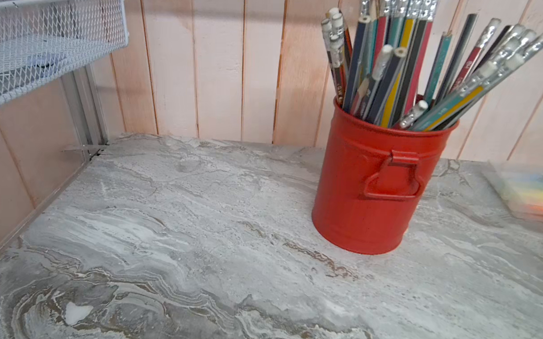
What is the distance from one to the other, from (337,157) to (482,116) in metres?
0.320

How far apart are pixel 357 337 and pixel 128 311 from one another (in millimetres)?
174

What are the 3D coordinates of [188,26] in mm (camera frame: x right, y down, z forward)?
(-115, -177, 422)

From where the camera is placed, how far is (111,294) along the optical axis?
0.220 metres

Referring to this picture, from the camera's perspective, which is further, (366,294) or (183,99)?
(183,99)

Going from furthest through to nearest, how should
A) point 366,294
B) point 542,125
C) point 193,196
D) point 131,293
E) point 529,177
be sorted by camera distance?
1. point 542,125
2. point 529,177
3. point 193,196
4. point 366,294
5. point 131,293

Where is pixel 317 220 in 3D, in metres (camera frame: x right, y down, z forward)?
(0.045, 0.050, 0.310)

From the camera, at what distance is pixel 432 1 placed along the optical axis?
9.60 inches

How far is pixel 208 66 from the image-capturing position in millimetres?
443

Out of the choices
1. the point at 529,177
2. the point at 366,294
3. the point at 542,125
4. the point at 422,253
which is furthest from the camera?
the point at 542,125

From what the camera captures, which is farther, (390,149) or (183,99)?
(183,99)

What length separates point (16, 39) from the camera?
0.707ft

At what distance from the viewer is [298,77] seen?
0.450 metres

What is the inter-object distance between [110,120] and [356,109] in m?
0.400

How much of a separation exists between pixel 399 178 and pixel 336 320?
11.4 cm

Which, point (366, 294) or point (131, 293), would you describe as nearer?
point (131, 293)

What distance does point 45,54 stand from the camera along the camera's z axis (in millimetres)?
244

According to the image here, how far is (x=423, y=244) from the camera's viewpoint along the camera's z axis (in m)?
0.308

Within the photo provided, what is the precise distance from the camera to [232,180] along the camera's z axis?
1.226 ft

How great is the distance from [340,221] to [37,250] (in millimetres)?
284

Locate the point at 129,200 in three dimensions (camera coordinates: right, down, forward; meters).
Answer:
(-0.162, 0.033, 0.323)

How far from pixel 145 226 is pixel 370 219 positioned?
0.215 m

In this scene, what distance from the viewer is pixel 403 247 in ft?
0.991
